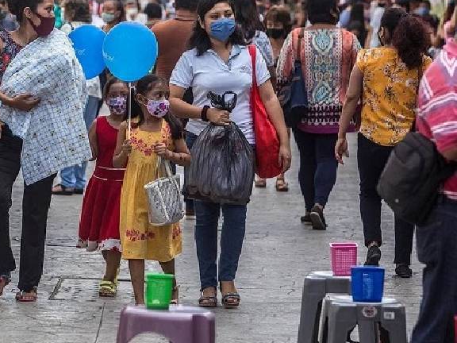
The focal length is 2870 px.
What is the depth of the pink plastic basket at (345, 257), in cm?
1331.1
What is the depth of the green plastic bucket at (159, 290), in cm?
1192.9
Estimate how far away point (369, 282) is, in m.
12.155
